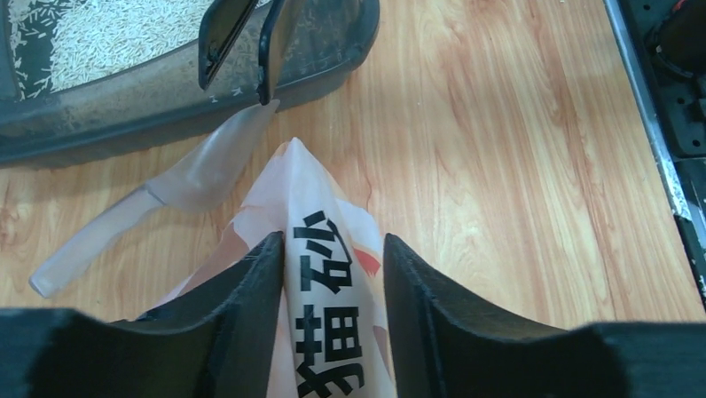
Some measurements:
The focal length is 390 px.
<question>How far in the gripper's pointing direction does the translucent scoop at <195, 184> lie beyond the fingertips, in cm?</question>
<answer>10.2 cm forward.</answer>
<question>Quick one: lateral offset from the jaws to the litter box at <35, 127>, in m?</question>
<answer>It's 0.205 m to the left.</answer>
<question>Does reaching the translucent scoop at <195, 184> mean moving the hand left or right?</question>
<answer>Going by the photo, left.</answer>
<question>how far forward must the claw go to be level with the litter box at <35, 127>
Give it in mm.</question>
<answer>The litter box at <35, 127>: 119 mm.</answer>
